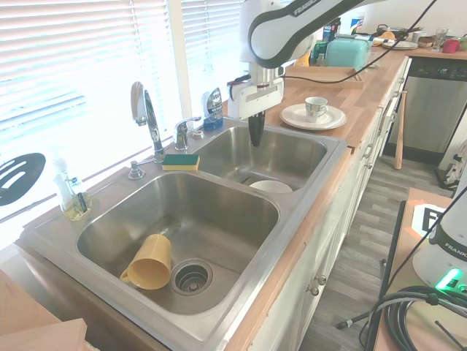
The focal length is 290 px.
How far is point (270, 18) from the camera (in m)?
0.52
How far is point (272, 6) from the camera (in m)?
0.61
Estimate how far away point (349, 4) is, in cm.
46.8
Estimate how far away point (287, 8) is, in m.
0.51
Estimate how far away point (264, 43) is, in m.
0.54
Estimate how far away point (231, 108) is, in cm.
67.8
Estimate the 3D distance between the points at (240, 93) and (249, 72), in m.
0.06
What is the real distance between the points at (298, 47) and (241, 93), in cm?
16.0
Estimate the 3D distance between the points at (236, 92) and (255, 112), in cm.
8.8
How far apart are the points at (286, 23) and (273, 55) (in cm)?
5.8
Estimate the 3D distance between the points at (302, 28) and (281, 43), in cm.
4.3
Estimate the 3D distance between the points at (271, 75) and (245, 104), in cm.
9.5
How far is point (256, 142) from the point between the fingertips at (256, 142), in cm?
1.2
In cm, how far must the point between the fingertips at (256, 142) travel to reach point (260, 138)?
1.9
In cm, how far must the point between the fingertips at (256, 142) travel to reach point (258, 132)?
3.7
